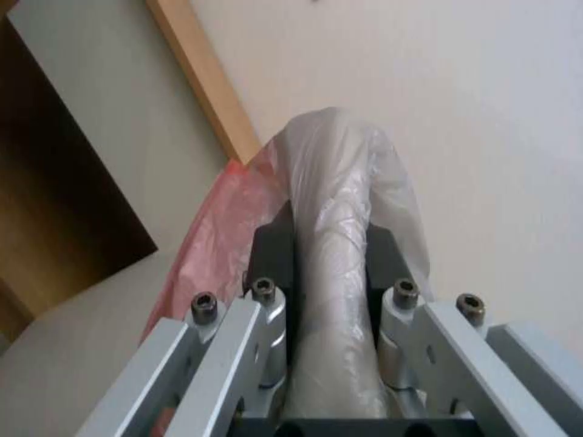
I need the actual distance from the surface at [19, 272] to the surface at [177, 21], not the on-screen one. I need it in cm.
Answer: The straight-line distance between the surface at [19, 272] and the surface at [177, 21] is 37.9 cm.
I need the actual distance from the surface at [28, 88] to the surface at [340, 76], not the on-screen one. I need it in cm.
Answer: The straight-line distance between the surface at [28, 88] and the surface at [340, 76] is 62.3 cm.
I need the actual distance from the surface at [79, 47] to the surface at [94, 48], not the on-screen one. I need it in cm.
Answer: The straight-line distance between the surface at [79, 47] and the surface at [94, 48] is 1.7 cm.
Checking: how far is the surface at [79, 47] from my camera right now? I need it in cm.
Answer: The surface at [79, 47] is at a depth of 35.8 cm.
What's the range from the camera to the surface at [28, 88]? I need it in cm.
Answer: From the viewpoint of this photo, the surface at [28, 88] is 53.2 cm away.
